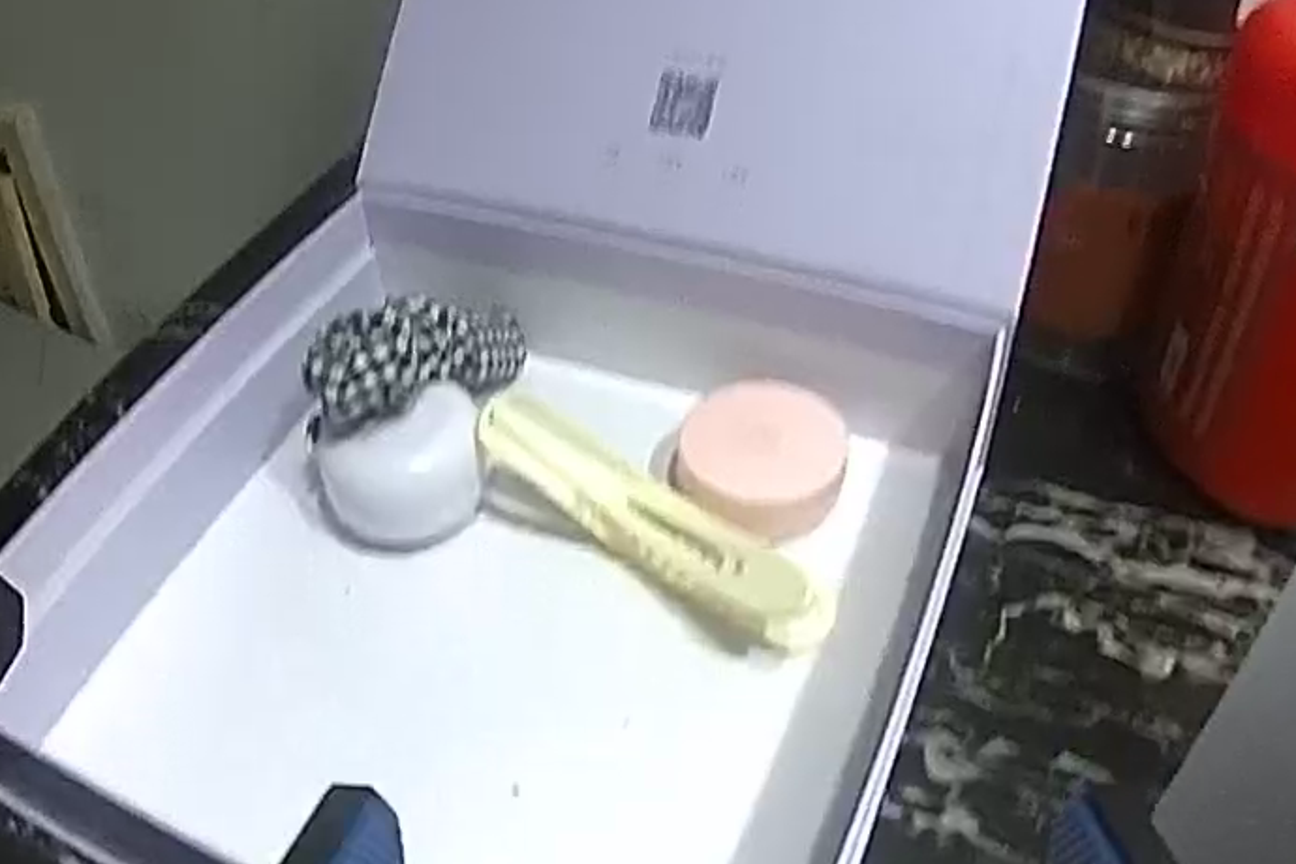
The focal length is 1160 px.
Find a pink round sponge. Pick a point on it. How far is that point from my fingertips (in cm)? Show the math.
Where the fingertips would meet: at (731, 814), depth ≈ 12.9 cm
Pink round sponge: at (759, 455), depth ≈ 33.3 cm
Forward = object depth - fingertip depth = 33.3 - 12.9 = 20.4 cm
Right of the fingertips ≈ 1.0 cm
Down from the fingertips ≈ -4.8 cm
Distance = √(forward² + right² + down²) = √(20.4² + 1.0² + (-4.8)²) = 21.0 cm
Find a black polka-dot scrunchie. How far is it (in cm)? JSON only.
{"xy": [374, 361], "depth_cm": 30.6}
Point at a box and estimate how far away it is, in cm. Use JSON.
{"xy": [739, 14], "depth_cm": 33.2}
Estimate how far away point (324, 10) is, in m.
0.617
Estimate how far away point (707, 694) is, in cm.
30.1
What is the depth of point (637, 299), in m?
0.363
